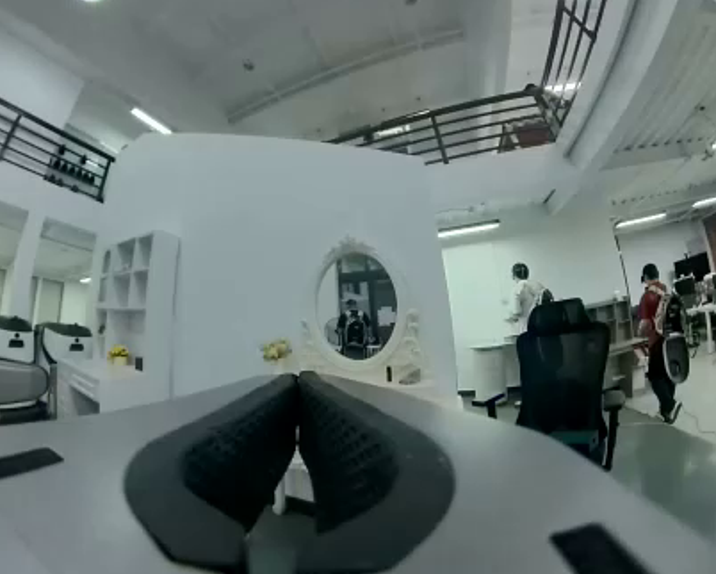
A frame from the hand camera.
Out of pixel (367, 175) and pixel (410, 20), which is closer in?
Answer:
Closer: pixel (367, 175)
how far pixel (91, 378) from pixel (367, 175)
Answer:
~2.50m
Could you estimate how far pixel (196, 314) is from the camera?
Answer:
1.92m from the camera.
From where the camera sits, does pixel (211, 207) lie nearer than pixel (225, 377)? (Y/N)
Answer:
N
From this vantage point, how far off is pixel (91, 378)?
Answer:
Its depth is about 1.39m.
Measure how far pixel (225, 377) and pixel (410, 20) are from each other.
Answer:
About 6.82m, straight-line.
